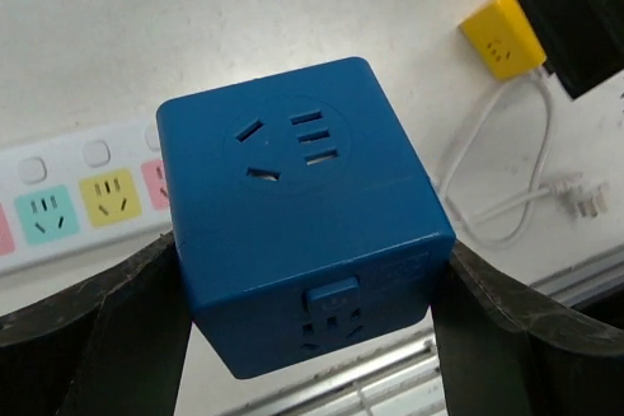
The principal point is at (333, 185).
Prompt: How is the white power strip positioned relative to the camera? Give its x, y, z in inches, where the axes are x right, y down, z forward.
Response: (-8.0, 0.5, 13.0)

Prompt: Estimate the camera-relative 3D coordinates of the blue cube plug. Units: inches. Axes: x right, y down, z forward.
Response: (-0.2, 0.4, 4.2)

